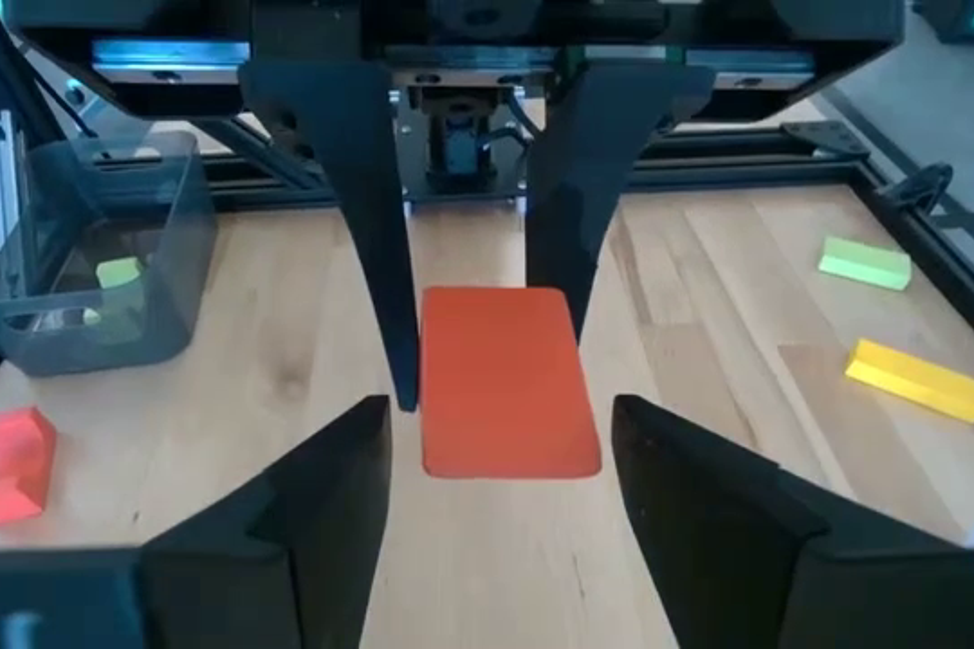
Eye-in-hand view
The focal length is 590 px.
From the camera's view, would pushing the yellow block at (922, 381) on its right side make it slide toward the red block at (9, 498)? Yes
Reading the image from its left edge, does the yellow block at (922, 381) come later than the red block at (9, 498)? Yes
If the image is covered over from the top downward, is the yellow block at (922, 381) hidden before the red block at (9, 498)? Yes
